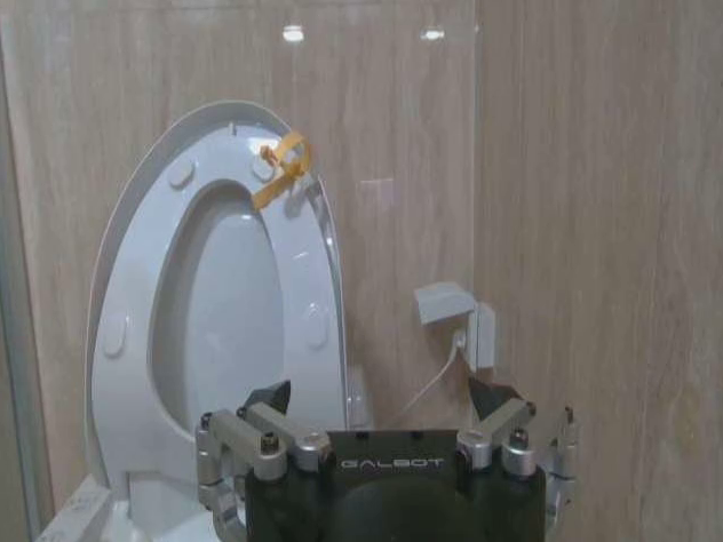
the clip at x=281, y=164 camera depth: 560 mm
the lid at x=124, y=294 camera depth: 571 mm
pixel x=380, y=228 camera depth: 904 mm
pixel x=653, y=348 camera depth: 347 mm
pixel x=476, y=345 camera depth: 773 mm
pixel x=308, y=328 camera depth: 545 mm
